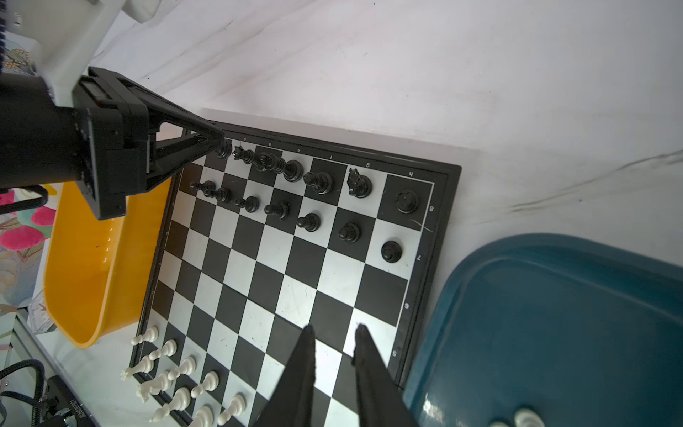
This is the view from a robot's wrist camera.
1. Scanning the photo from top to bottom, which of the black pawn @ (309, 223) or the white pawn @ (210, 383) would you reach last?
The white pawn
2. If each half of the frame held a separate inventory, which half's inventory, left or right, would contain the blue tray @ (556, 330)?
Right
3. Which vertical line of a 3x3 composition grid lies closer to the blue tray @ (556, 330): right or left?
Right
